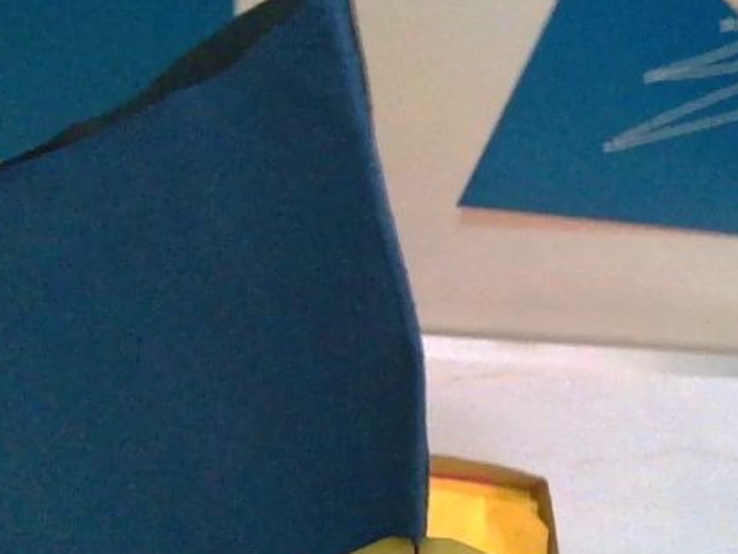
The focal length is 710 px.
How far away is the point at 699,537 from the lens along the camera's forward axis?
0.453 m

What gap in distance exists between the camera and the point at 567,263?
447mm

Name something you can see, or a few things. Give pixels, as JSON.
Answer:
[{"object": "dark blue sheet", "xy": [156, 424]}]

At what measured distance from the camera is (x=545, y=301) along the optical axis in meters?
0.488

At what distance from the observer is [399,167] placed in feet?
1.194

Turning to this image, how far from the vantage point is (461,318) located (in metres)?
0.505

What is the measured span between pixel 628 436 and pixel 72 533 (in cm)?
40.6

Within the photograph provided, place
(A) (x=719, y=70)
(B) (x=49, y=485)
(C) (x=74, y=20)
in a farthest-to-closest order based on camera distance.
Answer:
(A) (x=719, y=70), (C) (x=74, y=20), (B) (x=49, y=485)

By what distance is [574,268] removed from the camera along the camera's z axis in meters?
0.452

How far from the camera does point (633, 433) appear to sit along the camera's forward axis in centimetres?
48.5

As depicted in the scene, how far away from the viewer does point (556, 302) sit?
491 mm

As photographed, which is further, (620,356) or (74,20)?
(620,356)

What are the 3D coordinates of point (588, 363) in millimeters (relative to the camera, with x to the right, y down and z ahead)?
(164, 65, 514)

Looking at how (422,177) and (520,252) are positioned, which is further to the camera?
(520,252)

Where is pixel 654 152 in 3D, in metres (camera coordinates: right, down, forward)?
(0.148, -0.064, 0.358)

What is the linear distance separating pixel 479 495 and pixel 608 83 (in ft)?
0.762

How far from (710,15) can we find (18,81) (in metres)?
0.292

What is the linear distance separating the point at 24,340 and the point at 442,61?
0.204 meters
